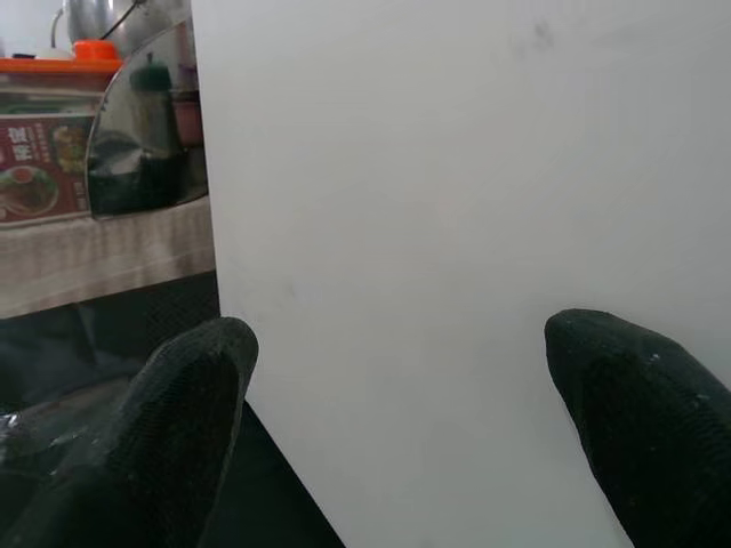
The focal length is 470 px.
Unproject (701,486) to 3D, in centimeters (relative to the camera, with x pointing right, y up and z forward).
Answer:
(4.3, -2.8, 6.4)

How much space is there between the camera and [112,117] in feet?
3.017

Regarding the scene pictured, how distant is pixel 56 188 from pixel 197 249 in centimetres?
29.4

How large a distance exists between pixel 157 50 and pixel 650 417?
1.145m

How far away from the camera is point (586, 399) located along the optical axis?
0.277 feet

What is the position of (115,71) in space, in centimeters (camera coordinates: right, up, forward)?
(-51.6, 40.4, 91.0)

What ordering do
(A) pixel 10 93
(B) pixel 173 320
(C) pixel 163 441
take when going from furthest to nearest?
(A) pixel 10 93, (B) pixel 173 320, (C) pixel 163 441

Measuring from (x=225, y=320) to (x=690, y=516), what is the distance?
3.32 inches

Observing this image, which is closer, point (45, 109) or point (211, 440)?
point (211, 440)

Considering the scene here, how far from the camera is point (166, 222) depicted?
1024mm

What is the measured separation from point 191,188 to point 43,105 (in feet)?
1.010

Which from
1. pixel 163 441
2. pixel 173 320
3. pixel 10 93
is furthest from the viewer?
pixel 10 93

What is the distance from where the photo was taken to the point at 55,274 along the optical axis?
92.2 centimetres

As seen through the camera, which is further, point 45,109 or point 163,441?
point 45,109

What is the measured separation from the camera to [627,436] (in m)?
0.075

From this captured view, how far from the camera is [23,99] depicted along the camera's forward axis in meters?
0.834

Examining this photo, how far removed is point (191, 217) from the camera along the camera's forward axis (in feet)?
3.461

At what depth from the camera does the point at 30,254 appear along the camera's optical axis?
892 mm

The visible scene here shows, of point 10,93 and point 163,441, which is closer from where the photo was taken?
point 163,441

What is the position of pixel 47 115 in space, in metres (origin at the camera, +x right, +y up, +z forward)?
(-0.614, 0.299, 0.858)

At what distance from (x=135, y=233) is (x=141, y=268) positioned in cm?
7.9

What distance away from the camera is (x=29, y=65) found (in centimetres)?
82.6
